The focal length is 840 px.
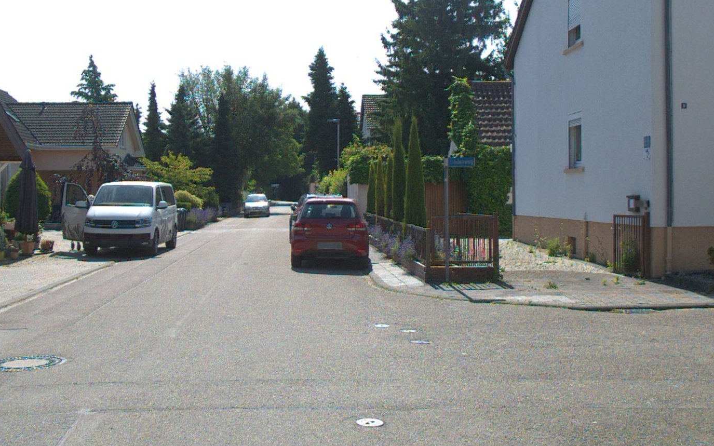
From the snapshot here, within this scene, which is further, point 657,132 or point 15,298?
point 657,132

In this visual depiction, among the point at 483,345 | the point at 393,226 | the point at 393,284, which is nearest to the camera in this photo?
the point at 483,345

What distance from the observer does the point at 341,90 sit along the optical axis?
226 ft

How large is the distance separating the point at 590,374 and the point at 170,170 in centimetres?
4335

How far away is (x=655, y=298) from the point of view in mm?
12988

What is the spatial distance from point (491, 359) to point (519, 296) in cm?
540

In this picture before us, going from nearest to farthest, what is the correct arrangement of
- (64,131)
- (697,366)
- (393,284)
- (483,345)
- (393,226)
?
(697,366) < (483,345) < (393,284) < (393,226) < (64,131)

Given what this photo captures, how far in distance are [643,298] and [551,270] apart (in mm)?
3826

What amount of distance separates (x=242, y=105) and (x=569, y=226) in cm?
4748

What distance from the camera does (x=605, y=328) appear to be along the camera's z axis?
10212 millimetres

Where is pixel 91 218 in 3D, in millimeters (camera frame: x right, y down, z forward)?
(-6979, -113, 21736)

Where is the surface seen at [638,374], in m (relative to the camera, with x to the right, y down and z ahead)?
(2.47, 1.26, 7.55)

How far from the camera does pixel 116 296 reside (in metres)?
13.7

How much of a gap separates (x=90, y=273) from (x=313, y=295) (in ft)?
22.2

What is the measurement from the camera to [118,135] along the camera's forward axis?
44.6 m

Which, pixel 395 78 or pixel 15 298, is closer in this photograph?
pixel 15 298

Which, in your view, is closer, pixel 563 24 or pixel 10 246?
pixel 563 24

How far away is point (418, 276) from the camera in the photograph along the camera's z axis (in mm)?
16081

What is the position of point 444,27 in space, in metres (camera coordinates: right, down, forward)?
(5.95, -12.72, 57.37)

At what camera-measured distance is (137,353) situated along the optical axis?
27.7 ft

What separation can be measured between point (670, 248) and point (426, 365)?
29.8 feet

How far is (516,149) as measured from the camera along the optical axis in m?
24.8

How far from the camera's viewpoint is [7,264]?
787 inches
